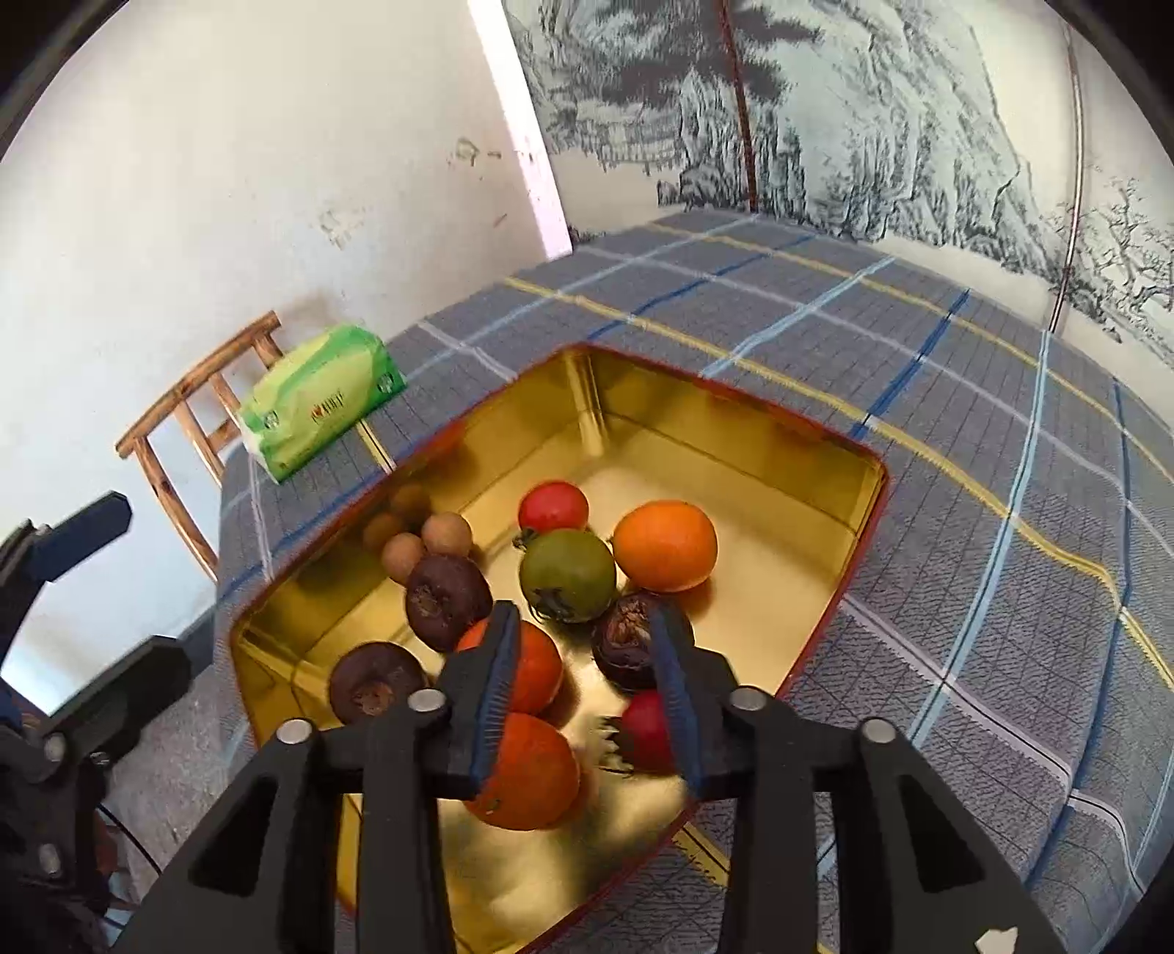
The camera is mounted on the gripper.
(1) Suppose a person claims the red fruit seen at 556,505 is farther from the lens than the green tissue pack. Is that person right or wrong? Answer in JSON.
Solution: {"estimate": "wrong"}
(2) From the camera's view, which side of the green tissue pack faces away from the red fruit seen at 556,505, right or left, so a sideways reach there won't hit the red fruit seen at 556,505? Answer in JSON.
Solution: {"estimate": "left"}
(3) If someone claimed the orange seen at 666,544 is larger than the green tissue pack, would they be in error? Answer in JSON.
Solution: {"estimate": "yes"}
(4) To bring the green tissue pack toward the green fruit seen at 569,568, should the gripper drag it rightward in the image? Answer in JSON.
Solution: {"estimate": "yes"}
(5) Which item needs a wide doorway for the arm to carry it through, the green tissue pack or the green fruit seen at 569,568? Answer in JSON.
Solution: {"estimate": "the green tissue pack"}
(6) With scissors working down from the picture's top, which of the green tissue pack or the green fruit seen at 569,568 do they reach first? Answer in JSON.
Solution: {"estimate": "the green tissue pack"}
